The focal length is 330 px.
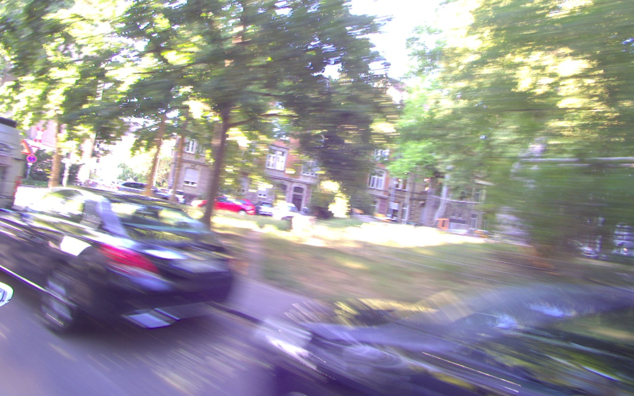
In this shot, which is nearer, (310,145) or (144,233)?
(144,233)

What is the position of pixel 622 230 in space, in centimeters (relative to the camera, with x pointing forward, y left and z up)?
(650, -607, -46)

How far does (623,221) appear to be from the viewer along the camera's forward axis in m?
6.16

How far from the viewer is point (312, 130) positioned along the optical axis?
718 centimetres

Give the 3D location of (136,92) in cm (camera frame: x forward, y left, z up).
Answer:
(642, 359, 217)

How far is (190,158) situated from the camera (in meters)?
36.9

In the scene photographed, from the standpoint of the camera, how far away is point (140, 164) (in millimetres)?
76650

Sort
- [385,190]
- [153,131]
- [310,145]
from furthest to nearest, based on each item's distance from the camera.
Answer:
[385,190] > [153,131] > [310,145]

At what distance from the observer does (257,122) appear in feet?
19.4

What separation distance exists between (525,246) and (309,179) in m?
34.4

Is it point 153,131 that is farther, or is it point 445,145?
point 153,131

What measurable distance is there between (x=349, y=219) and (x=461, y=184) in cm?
1243

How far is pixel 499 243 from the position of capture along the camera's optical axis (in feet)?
30.2

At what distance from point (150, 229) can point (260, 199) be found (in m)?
36.4

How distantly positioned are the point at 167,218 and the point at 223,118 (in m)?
6.33

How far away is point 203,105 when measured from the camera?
231 inches

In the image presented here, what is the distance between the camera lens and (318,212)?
768 inches

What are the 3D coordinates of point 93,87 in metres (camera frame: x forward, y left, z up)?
(8.93, 6.16, 3.15)

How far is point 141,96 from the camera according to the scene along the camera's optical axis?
6.25 meters

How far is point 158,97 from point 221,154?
3907 millimetres

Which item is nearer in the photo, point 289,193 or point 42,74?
point 42,74

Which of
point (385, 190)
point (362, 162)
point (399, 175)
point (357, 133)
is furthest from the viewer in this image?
point (385, 190)

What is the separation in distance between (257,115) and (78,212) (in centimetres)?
321
